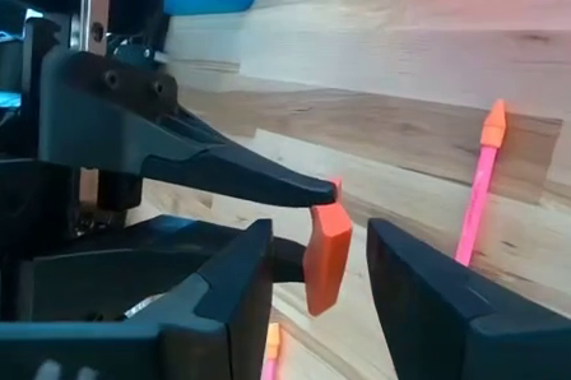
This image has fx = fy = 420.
**Question:** If someone crossed the thin pink stick near (479, 188) over to the gripper's opposite side, would it move left or right as seen by the camera?
**Answer:** left

**Question:** If the two vertical halves of the frame changed places, would the thin pink stick near (479, 188) be found to the left of the centre line?
**Answer:** yes

**Question:** Which side of the pink pen near (495, 128) would you tap to send it toward the middle of the picture, left or right?
**Answer:** right

